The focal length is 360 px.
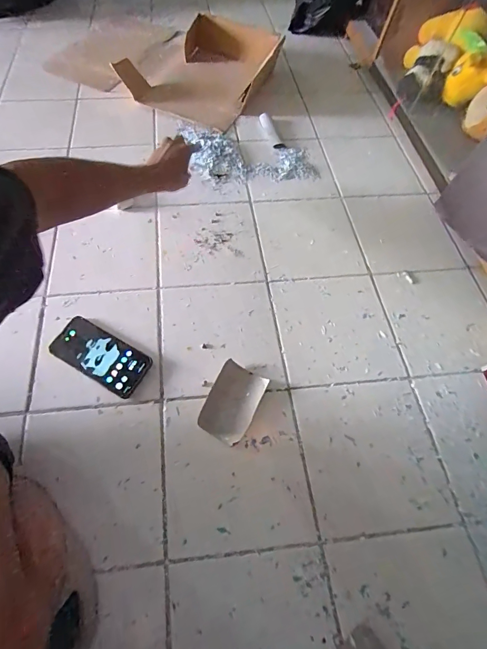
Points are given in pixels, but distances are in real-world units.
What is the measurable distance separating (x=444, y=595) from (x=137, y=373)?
494 millimetres

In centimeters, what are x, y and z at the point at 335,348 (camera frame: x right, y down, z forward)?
(15.2, 3.5, 63.5)

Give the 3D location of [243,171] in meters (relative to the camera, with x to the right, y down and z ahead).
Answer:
(-0.002, -0.356, 0.789)

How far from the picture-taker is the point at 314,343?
2.085 ft

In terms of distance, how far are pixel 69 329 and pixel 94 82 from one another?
768mm

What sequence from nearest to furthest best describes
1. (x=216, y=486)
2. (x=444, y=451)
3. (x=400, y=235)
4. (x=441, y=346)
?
(x=216, y=486), (x=444, y=451), (x=441, y=346), (x=400, y=235)

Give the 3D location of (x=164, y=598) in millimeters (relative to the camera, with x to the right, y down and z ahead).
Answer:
(-101, 331, 474)

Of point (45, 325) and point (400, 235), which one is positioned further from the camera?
point (400, 235)

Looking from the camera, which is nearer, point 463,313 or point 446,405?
point 446,405

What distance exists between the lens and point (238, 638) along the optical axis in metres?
0.467

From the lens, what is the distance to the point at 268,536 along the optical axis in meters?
0.512

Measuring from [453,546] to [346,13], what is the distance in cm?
140.7

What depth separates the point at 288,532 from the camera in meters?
0.517

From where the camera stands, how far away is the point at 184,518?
1.662ft

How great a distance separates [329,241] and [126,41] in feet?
3.199

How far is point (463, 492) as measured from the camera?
0.568 metres

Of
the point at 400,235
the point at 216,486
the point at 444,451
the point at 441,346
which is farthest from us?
the point at 400,235

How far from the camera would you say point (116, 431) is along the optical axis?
0.539 m

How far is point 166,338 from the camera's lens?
0.600 m

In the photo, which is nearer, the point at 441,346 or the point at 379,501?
the point at 379,501

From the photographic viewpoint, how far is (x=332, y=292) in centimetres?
68.3

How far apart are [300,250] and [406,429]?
35.6 cm

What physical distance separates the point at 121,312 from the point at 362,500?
0.463 m
